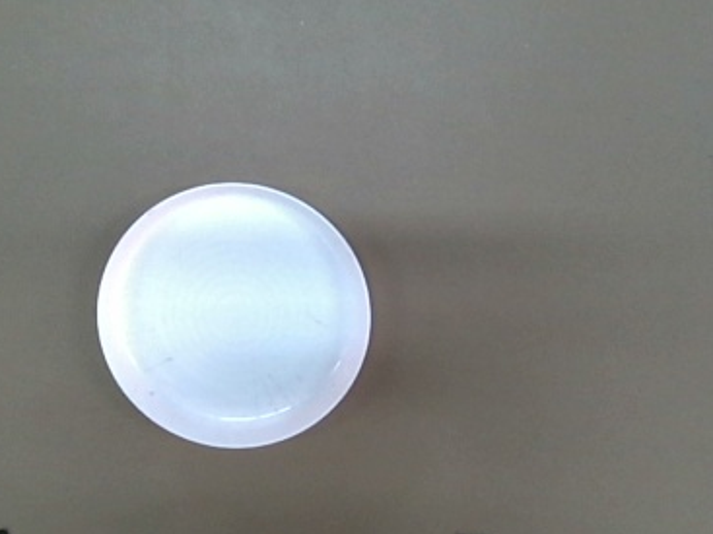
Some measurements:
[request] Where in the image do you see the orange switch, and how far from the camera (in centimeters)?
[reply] not in this picture
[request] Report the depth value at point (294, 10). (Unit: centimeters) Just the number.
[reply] 49.3
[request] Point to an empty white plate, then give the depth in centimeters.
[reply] (232, 315), 52.2 cm
